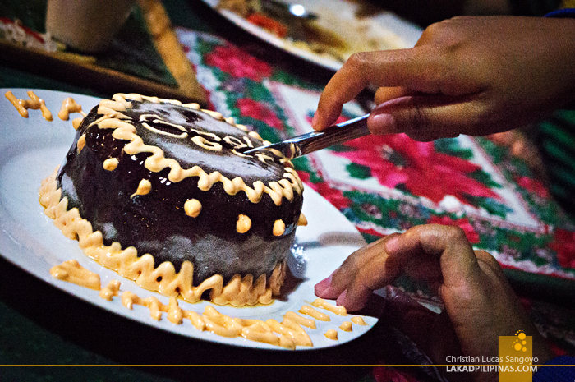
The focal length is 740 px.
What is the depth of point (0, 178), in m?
0.422
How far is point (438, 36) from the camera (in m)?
0.434
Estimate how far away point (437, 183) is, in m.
0.652
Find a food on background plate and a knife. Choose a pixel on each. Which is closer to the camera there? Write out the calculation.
Food on background plate: pixel (178, 200), depth ≈ 40.0 cm
Knife: pixel (318, 139), depth ≈ 46.3 cm
Depths: 40.0 < 46.3
Closer: food on background plate
